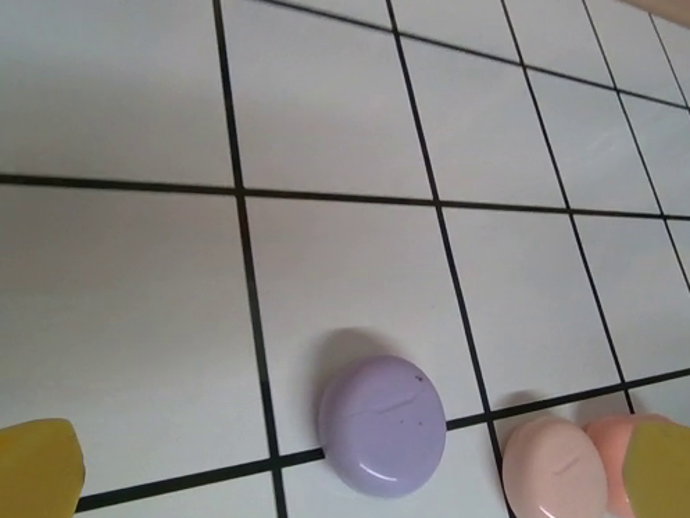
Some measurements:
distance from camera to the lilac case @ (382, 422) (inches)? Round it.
8
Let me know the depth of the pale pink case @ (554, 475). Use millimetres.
219
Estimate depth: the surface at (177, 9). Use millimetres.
227
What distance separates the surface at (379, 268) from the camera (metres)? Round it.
0.23
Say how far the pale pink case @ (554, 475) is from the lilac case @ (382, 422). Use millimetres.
81
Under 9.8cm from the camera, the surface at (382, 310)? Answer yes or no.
no
